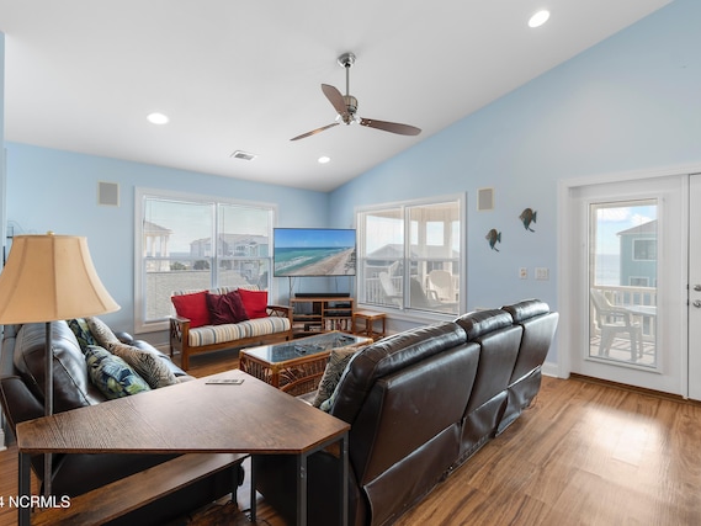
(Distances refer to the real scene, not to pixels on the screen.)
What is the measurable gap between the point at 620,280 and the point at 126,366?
4.15 meters

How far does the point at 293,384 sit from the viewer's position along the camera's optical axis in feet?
9.89

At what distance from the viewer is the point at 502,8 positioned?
277cm

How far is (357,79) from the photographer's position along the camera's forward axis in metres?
3.34

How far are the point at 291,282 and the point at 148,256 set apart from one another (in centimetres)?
208

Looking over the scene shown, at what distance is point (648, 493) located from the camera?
1.94 m

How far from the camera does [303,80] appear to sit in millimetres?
3258

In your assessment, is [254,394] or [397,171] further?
[397,171]

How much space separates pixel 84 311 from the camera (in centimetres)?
125

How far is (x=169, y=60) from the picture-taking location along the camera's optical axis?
278 cm

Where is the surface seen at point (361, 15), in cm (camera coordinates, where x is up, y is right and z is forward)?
(179, 8, 261)

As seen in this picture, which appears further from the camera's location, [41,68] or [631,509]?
[41,68]

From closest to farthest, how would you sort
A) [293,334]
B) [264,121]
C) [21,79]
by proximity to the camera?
[21,79] < [264,121] < [293,334]

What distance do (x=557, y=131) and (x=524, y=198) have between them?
0.74 meters

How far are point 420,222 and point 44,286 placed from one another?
177 inches

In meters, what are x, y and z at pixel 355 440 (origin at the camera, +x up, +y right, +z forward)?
(-0.70, 0.02, 1.43)

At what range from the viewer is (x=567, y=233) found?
12.1 ft

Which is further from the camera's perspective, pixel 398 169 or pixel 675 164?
pixel 398 169

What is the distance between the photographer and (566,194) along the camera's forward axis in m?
3.67

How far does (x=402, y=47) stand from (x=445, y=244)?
2.58 m

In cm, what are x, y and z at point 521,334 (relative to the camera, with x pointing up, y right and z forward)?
(-46, 110, 231)

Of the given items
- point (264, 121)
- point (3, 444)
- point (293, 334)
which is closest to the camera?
point (3, 444)

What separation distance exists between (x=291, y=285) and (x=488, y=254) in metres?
3.04
